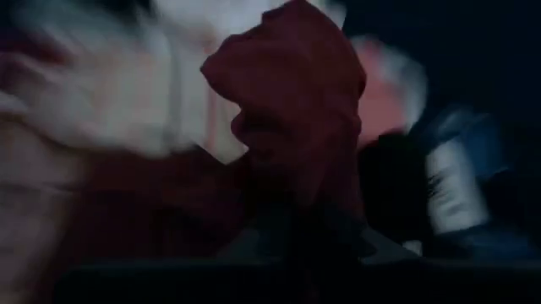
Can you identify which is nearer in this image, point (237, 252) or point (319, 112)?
point (237, 252)

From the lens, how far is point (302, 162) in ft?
0.304

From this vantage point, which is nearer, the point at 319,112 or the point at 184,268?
the point at 184,268

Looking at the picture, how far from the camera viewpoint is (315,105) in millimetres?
98

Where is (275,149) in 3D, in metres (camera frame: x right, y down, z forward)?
(0.001, -0.001, 0.094)

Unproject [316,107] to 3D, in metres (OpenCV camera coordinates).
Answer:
(0.016, -0.016, 0.098)

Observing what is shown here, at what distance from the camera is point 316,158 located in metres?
0.095

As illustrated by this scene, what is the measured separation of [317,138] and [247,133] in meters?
0.024

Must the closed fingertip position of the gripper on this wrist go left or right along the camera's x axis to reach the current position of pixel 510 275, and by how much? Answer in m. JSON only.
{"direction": "right", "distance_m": 0.020}

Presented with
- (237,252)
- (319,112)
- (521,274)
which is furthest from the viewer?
(319,112)

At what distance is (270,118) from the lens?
0.307 ft

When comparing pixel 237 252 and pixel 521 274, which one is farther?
pixel 237 252

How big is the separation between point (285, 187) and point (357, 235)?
32 mm

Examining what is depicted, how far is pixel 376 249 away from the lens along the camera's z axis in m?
0.061

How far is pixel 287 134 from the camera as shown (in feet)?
0.309

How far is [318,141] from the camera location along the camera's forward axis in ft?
0.314

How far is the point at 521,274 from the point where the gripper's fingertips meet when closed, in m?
0.077

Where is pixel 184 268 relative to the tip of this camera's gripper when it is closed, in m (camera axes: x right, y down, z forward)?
(-0.022, -0.004, -0.074)

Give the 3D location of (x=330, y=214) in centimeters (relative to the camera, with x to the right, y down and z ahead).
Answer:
(1.7, 1.8, 8.2)

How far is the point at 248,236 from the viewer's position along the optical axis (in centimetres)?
6.8

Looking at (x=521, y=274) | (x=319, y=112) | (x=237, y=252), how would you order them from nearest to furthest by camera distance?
(x=521, y=274)
(x=237, y=252)
(x=319, y=112)

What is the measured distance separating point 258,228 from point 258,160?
29 millimetres

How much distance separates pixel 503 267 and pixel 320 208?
0.182 feet

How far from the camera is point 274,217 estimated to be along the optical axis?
3.08 inches
